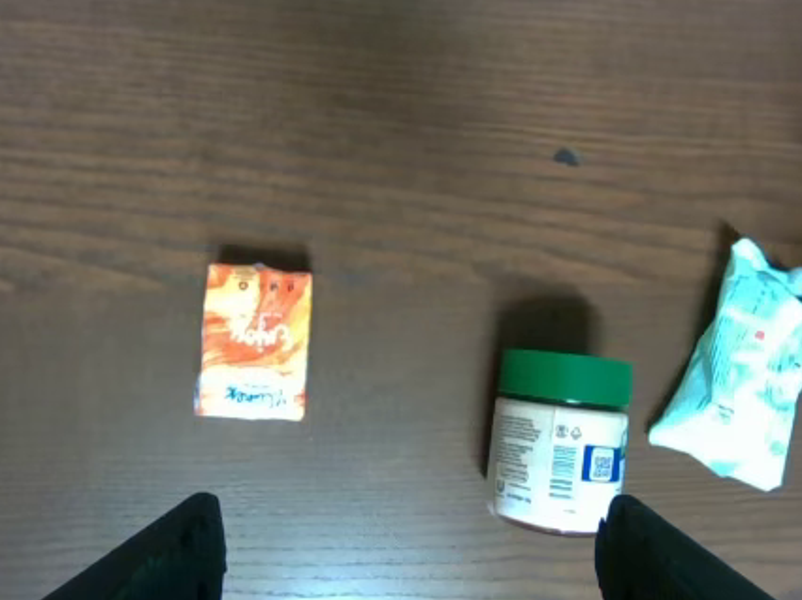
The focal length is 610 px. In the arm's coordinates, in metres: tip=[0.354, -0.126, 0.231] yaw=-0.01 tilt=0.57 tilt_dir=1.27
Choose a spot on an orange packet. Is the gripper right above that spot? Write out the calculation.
Orange packet: at (258, 296)
Where the gripper would land: (322, 412)
Gap right in the picture: about -0.035 m
Gap up in the picture: about 0.059 m
Picture right, in the arm's axes = (cos(yaw), sin(yaw)) = (cos(-0.01), sin(-0.01)) = (1.000, -0.010)
Picture up, in the arm's axes = (-sin(yaw), cos(yaw)) = (0.010, 1.000)
Move = gap right * picture right + gap up * picture up = -0.035 * (1.000, -0.010) + 0.059 * (0.010, 1.000) = (-0.034, 0.059) m
New position = tip + move = (0.354, -0.126) + (-0.034, 0.059) = (0.320, -0.067) m
Length of the move = sqrt((-0.034)^2 + 0.059^2) = 0.068 m
Lined up (within 0.02 m)? 0.068 >= 0.02, so no
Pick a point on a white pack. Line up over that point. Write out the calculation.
White pack: at (731, 412)
Where the gripper would land: (322, 412)
Gap right in the picture: about 0.224 m
Gap up in the picture: about 0.002 m
Picture right, in the arm's axes = (cos(yaw), sin(yaw)) = (cos(-0.01), sin(-0.01)) = (1.000, -0.010)
Picture up, in the arm's axes = (-sin(yaw), cos(yaw)) = (0.010, 1.000)
Move = gap right * picture right + gap up * picture up = 0.224 * (1.000, -0.010) + 0.002 * (0.010, 1.000) = (0.224, 0.000) m
New position = tip + move = (0.354, -0.126) + (0.224, 0.000) = (0.578, -0.126) m
Length of the move = sqrt(0.224^2 + 0.000^2) = 0.224 m
Lined up to begin with (within 0.02 m)? 0.224 >= 0.02, so no
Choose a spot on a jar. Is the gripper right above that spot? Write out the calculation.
Jar: at (560, 427)
Where the gripper would land: (322, 412)
Gap right in the picture: about 0.106 m
Gap up in the picture: about -0.002 m
Picture right, in the arm's axes = (cos(yaw), sin(yaw)) = (cos(-0.01), sin(-0.01)) = (1.000, -0.010)
Picture up, in the arm's axes = (-sin(yaw), cos(yaw)) = (0.010, 1.000)
Move = gap right * picture right + gap up * picture up = 0.106 * (1.000, -0.010) + (-0.002) * (0.010, 1.000) = (0.106, -0.003) m
New position = tip + move = (0.354, -0.126) + (0.106, -0.003) = (0.460, -0.129) m
Length of the move = sqrt(0.106^2 + (-0.003)^2) = 0.106 m
Lined up (within 0.02 m)? 0.106 >= 0.02, so no
